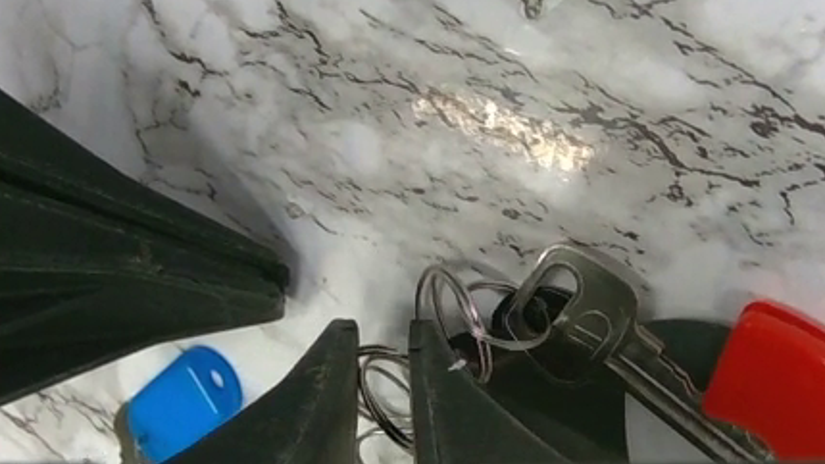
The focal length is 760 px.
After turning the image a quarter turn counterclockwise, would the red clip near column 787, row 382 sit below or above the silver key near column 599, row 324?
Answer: Above.
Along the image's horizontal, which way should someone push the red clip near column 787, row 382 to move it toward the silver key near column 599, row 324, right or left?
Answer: Left.
